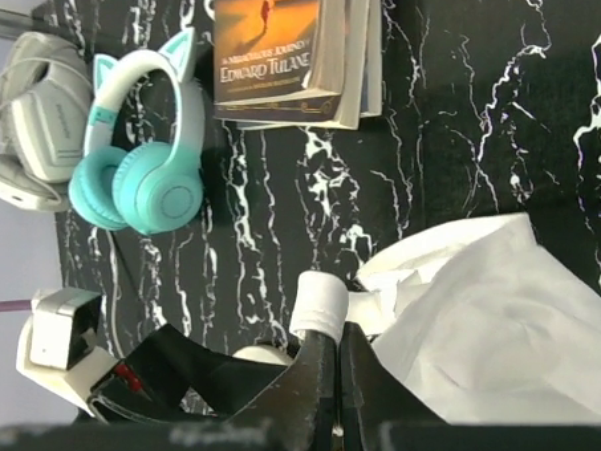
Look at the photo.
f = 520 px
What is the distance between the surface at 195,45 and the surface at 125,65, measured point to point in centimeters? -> 10.8 centimetres
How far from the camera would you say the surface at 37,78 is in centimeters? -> 64.4 centimetres
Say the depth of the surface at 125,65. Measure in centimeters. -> 57.3 centimetres
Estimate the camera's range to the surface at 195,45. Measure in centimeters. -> 50.7 centimetres
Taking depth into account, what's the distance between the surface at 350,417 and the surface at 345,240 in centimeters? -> 35.0 centimetres
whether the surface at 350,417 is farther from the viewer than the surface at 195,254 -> No
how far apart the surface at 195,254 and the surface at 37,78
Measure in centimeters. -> 29.2 centimetres
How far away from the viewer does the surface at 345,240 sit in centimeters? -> 42.6 centimetres
